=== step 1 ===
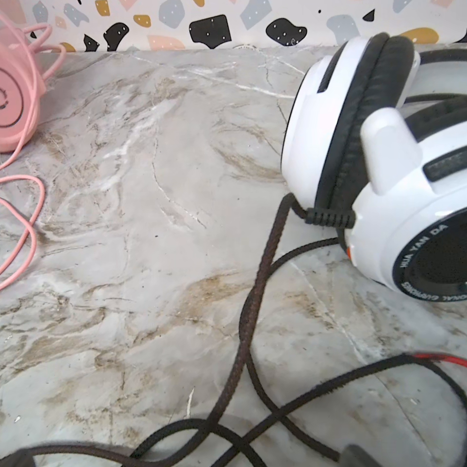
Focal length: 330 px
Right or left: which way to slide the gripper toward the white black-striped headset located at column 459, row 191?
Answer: Easy: right.
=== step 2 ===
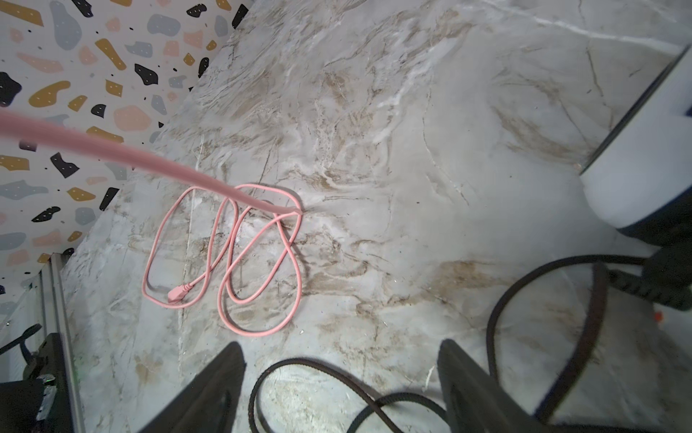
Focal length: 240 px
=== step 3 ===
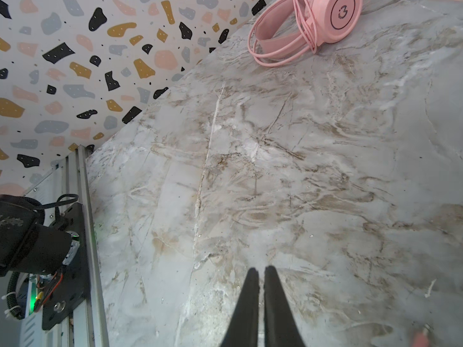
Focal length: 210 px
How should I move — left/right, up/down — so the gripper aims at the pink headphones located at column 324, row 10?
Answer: You'd go 11.0 cm right and 13.0 cm up.
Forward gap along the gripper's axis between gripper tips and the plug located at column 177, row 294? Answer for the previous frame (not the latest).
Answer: I'd say 16.7 cm.
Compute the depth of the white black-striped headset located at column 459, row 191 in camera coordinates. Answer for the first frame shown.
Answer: Maybe 13.3 cm.
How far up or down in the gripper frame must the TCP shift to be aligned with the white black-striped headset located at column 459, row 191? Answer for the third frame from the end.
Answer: About 5.7 cm up.
